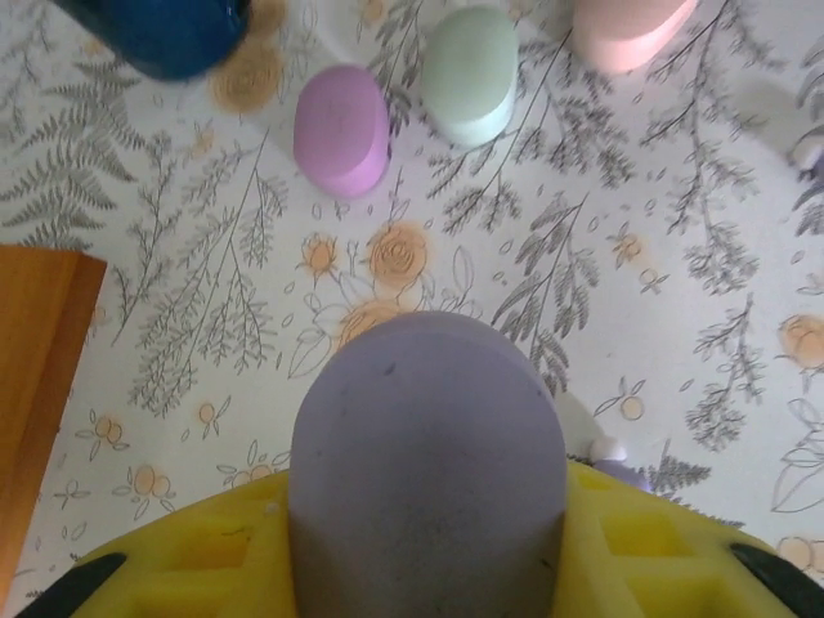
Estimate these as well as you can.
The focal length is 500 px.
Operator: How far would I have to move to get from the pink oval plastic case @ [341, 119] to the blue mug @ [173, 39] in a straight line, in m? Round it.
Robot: Roughly 0.11 metres.
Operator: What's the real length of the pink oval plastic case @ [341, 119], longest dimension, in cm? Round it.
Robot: 6 centimetres, roughly.
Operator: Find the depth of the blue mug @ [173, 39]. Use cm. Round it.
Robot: Around 25 centimetres.
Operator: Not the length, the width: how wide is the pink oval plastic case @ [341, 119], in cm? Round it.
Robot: My estimate is 4 centimetres.
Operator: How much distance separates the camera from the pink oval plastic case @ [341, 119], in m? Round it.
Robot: Its depth is about 0.22 metres.
